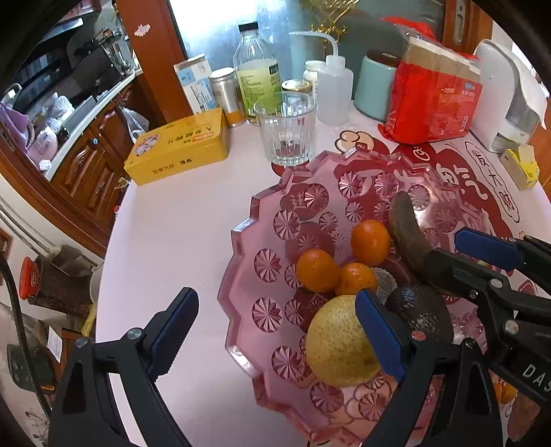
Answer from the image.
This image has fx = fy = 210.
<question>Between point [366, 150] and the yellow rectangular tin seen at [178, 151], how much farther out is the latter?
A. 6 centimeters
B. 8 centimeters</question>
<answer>B. 8 centimeters</answer>
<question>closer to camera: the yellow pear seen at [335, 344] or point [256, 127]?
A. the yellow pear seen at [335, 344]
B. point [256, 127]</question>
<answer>A. the yellow pear seen at [335, 344]</answer>
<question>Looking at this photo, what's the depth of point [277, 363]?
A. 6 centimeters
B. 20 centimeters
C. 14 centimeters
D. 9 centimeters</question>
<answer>C. 14 centimeters</answer>
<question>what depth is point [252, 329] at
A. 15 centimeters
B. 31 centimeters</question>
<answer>A. 15 centimeters</answer>
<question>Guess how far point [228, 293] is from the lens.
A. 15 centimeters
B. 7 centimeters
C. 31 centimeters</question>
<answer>A. 15 centimeters</answer>
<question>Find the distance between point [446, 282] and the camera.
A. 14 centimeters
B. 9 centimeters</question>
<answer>A. 14 centimeters</answer>
